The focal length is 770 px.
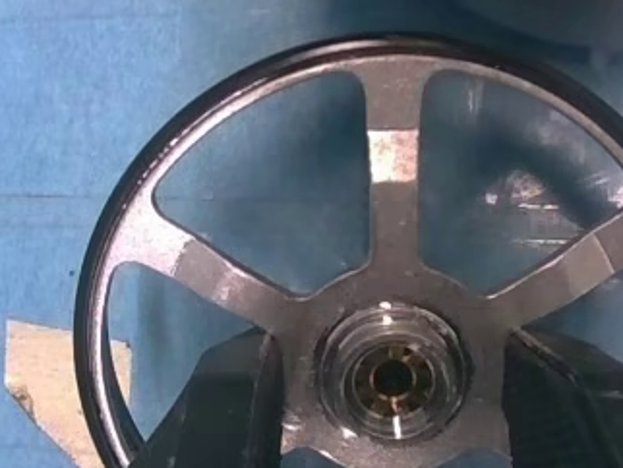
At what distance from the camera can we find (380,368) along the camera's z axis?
106 millimetres

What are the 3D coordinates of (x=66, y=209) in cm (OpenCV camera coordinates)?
(-4.4, -0.4, 13.7)

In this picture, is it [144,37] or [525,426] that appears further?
[144,37]

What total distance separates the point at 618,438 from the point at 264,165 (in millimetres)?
75

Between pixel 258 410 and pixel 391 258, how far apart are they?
3.7cm

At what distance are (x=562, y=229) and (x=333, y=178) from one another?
36mm

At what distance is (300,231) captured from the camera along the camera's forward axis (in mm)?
123

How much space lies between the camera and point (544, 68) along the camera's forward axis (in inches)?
4.51

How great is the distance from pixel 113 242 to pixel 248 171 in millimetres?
26

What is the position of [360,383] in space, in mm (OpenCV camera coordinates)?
(7, 21, 106)

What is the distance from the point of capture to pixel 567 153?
11.6cm

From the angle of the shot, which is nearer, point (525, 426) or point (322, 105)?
point (525, 426)

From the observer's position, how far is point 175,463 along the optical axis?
7.2cm

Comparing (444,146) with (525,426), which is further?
(444,146)

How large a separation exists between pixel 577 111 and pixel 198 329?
0.069 m

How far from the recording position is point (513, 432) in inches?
3.96

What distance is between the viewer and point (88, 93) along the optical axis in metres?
0.138

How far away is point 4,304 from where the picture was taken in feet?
0.456

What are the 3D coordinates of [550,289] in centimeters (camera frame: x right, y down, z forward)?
(3.5, 0.8, 11.0)

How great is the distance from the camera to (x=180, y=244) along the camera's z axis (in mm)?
116

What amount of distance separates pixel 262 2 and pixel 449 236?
52mm
